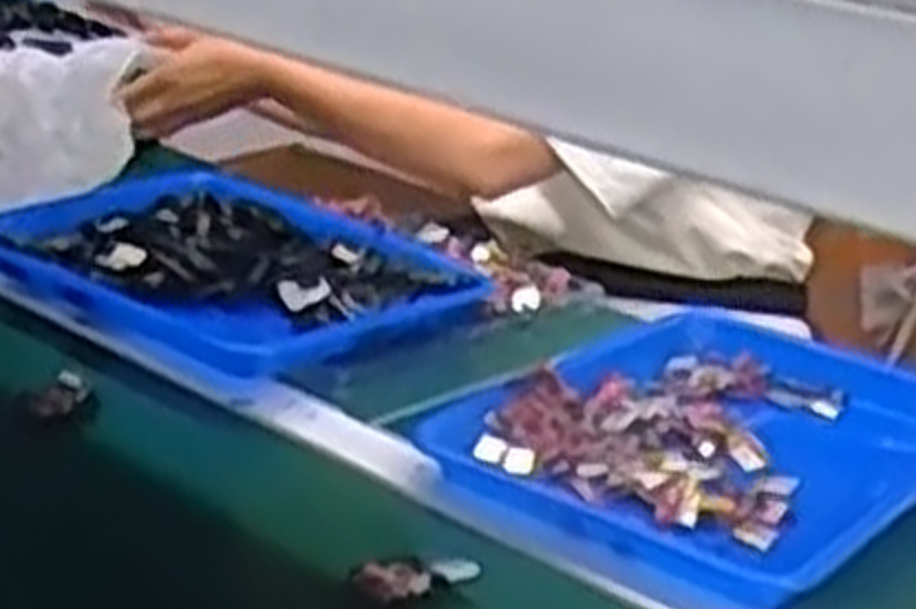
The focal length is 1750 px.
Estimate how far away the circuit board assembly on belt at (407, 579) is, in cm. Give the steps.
Edges: (349, 582), (481, 575)
True span: about 6.6 cm
Span in the image = sqrt((481 - 349)^2 + (582 - 575)^2) = 132 px
Depth = focal length * true span / span in the image = 1750 * 6.6 / 132 = 87.5 cm
